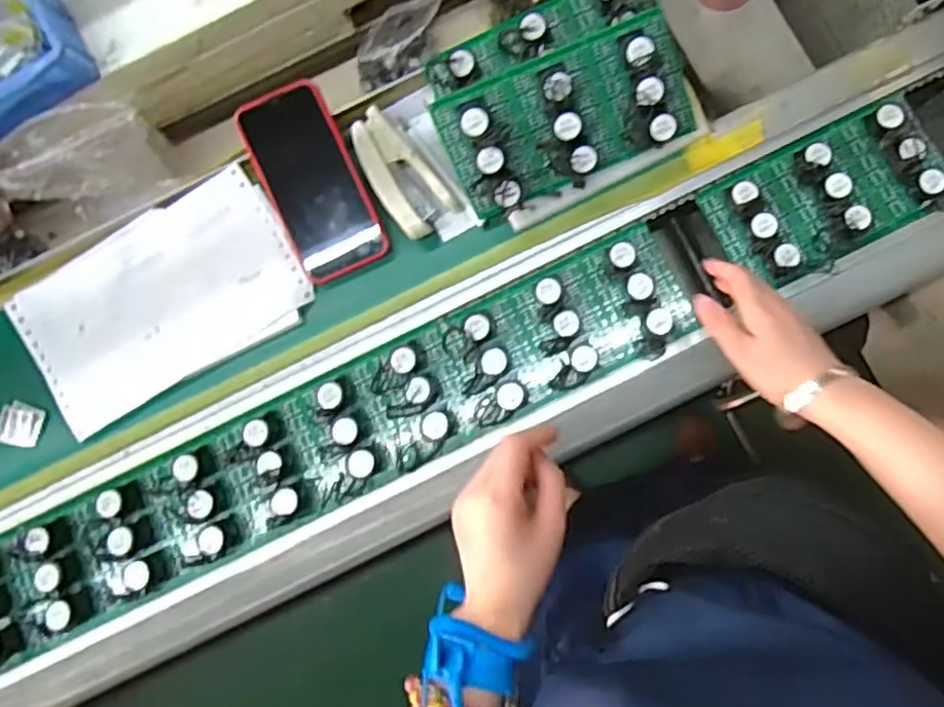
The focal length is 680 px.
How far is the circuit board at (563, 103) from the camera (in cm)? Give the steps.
Edges: (449, 159), (684, 62)
True size parallel to the image plane ≈ 20.4 cm
Apparent size = √((684 − 449)² + (159 − 62)²) = 254 px
Depth = focal length × true size / apparent size = 680 × 20.4 / 254 = 54.6 cm
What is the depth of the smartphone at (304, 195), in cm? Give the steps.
Edges: (270, 94), (355, 270)
True size parallel to the image plane ≈ 17.0 cm
Apparent size = √((355 − 270)² + (270 − 94)²) = 195 px
Depth = focal length × true size / apparent size = 680 × 17.0 / 195 = 59.3 cm
